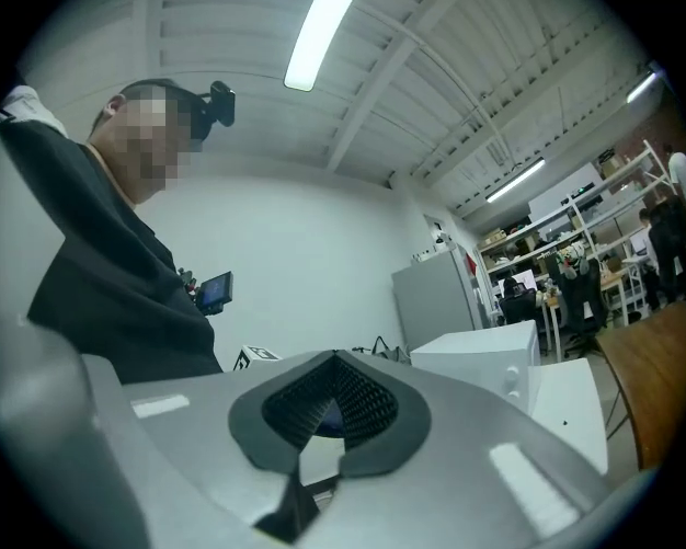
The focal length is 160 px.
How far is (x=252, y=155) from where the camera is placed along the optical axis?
128.5cm

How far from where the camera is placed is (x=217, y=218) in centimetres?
97.9

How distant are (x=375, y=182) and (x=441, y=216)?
986 mm

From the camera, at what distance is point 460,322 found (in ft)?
2.868

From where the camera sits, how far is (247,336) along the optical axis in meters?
0.850

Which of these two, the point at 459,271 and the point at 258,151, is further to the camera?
the point at 258,151

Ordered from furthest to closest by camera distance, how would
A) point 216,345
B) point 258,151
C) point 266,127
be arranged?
point 258,151 > point 266,127 > point 216,345

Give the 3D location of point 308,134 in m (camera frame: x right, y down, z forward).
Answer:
(-0.328, -1.346, 1.292)

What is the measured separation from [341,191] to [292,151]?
0.673 meters

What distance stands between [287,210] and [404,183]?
1459 millimetres

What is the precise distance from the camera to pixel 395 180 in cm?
194.5

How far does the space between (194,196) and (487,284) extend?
13.234 feet

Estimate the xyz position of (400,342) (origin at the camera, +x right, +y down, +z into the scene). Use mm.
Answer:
(471, 557, 1271)

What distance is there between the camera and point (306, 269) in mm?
1150

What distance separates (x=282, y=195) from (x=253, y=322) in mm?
1020

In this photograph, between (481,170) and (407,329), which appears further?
(481,170)

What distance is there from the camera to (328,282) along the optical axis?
1.186 metres

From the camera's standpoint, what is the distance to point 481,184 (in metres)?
2.263

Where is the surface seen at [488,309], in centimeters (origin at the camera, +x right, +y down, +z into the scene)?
(237.3, 58.0, 219.4)

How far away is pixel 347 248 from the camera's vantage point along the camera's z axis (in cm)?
136.5

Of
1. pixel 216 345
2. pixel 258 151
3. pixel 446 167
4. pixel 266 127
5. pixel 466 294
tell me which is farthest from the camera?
pixel 446 167

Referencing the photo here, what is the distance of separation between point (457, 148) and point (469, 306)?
206.8 cm
